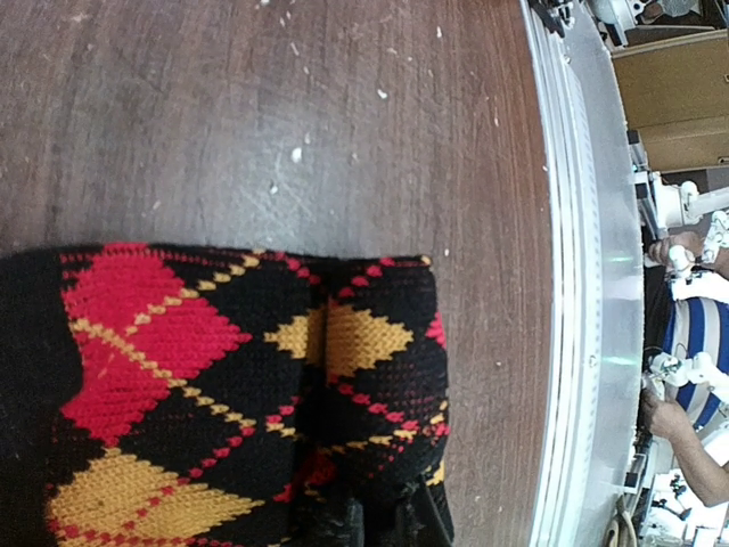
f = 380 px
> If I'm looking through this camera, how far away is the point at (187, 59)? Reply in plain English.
0.072 m.
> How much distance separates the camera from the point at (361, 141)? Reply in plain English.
Looks like 0.111 m.
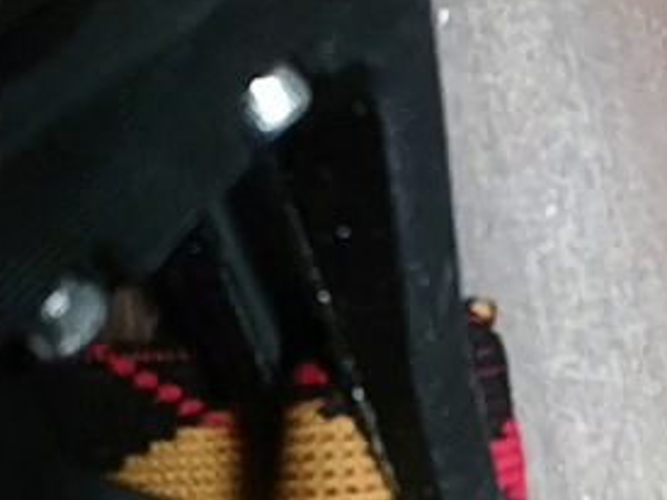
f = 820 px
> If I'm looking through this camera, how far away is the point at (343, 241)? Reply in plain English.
0.074 m.
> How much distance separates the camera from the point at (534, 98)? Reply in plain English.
Looks like 0.117 m.
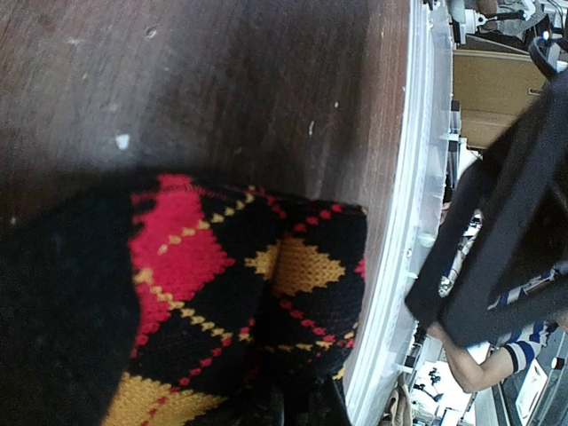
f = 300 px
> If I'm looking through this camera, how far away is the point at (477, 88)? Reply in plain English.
2.047 m.
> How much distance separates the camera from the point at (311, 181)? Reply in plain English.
Looks like 0.107 m.
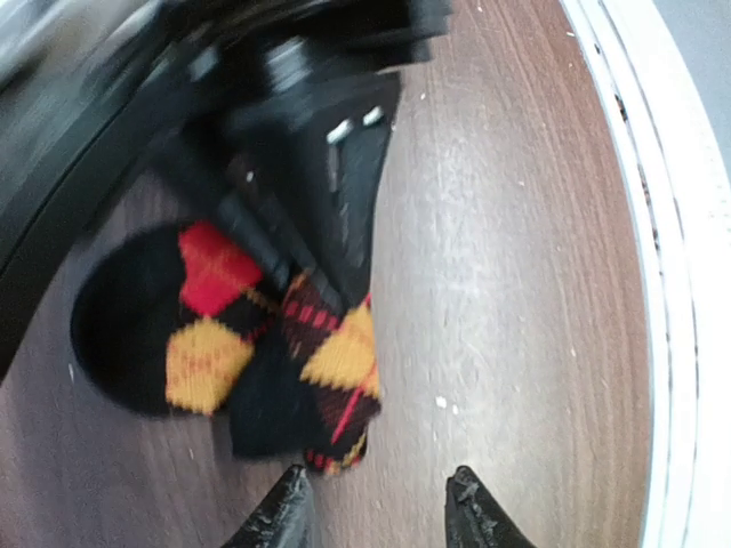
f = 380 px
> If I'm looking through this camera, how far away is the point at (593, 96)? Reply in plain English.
0.193 m.
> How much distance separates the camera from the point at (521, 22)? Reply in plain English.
Looks like 0.194 m.
